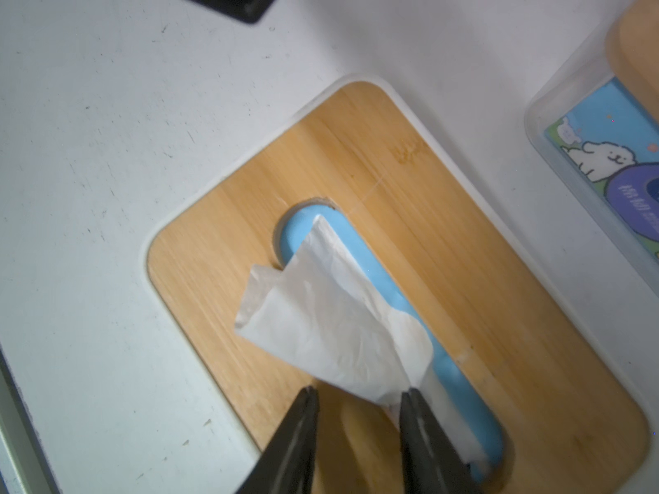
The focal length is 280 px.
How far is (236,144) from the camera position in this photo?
19.3 cm

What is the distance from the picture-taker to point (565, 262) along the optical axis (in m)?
0.164

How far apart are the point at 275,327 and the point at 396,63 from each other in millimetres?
188

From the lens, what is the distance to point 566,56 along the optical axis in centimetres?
17.8

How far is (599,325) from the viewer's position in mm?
158

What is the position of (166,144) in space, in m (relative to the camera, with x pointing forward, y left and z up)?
(0.197, 0.108, 0.064)

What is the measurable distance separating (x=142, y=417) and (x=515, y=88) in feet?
1.018

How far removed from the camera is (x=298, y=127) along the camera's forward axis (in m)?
0.112

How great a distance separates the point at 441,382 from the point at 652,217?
0.156 m

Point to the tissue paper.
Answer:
[333, 325]

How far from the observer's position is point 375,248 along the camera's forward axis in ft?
0.340

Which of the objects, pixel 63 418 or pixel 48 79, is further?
pixel 48 79

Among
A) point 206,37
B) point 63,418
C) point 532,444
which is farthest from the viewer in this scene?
point 206,37

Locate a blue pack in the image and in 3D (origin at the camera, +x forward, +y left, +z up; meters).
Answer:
(295,233), at (0.111, 0.013, 0.005)

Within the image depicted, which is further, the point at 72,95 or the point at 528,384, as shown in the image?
the point at 72,95

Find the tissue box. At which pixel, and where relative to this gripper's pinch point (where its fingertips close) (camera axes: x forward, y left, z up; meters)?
(385, 162), offset (0.013, -0.013, 0.081)

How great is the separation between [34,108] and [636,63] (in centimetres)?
34.8

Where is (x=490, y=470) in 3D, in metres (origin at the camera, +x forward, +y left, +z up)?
(0.093, -0.057, -0.074)

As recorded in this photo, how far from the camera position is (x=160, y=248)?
0.111 meters

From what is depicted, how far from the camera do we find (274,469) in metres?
0.066
